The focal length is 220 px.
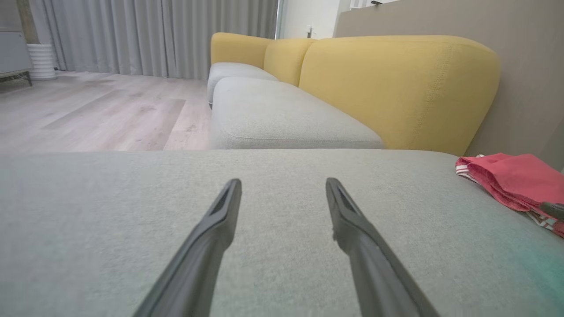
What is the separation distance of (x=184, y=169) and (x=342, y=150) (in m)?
0.31

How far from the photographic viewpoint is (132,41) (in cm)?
280.1

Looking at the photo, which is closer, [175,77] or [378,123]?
[378,123]

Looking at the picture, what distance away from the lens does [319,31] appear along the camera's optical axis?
1.90 m

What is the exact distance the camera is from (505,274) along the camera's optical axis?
0.687 ft

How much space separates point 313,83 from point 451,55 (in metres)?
0.84

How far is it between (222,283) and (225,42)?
2.79 m

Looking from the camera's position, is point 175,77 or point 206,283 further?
point 175,77

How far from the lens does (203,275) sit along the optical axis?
62 millimetres

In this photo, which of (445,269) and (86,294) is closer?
(86,294)

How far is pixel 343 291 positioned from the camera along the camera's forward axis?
174mm

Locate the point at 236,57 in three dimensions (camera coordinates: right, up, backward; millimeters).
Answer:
(-526, 1294, -2501)

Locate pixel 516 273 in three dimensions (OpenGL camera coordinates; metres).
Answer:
(0.251, -0.114, -0.213)

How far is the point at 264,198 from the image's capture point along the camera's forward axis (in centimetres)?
26.0

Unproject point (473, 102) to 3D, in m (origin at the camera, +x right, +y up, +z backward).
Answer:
(0.605, 0.206, -0.654)

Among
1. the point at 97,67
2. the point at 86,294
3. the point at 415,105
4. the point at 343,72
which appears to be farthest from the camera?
the point at 97,67

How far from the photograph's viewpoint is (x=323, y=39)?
4.489ft

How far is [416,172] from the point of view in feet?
1.29

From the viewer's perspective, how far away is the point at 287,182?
11.77 inches

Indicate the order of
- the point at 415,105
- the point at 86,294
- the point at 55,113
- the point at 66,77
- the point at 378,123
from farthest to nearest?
the point at 66,77, the point at 55,113, the point at 378,123, the point at 415,105, the point at 86,294

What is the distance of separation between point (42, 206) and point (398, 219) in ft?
1.30

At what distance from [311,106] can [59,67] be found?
373.6 cm

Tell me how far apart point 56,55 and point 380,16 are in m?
3.82
